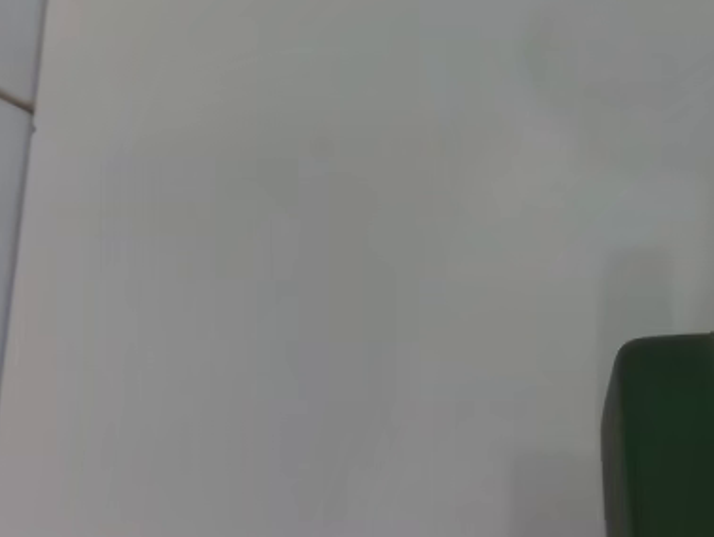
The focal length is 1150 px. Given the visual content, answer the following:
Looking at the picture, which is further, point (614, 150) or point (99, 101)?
point (99, 101)

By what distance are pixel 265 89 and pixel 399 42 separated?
2.02 inches

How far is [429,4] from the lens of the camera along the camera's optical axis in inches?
14.08

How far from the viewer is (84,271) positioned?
1.321 feet

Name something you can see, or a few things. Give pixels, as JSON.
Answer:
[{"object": "case", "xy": [671, 522]}]

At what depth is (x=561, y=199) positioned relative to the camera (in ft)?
1.034

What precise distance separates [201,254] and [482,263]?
10.2 centimetres

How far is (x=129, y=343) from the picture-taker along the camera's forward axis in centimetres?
38.3

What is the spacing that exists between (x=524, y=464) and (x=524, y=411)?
0.046ft

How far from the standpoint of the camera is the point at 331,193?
0.358 m

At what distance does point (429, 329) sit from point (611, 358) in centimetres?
5.4

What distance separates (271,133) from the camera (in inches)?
14.85

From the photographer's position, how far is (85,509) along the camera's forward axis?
0.373m

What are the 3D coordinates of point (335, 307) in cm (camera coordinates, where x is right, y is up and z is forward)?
(-0.7, -1.2, 34.5)

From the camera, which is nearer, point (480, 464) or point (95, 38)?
point (480, 464)

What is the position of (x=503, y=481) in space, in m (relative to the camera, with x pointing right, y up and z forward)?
(0.039, -0.056, 0.303)

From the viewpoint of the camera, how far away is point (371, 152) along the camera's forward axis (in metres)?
0.354

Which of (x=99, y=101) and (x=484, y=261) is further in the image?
(x=99, y=101)
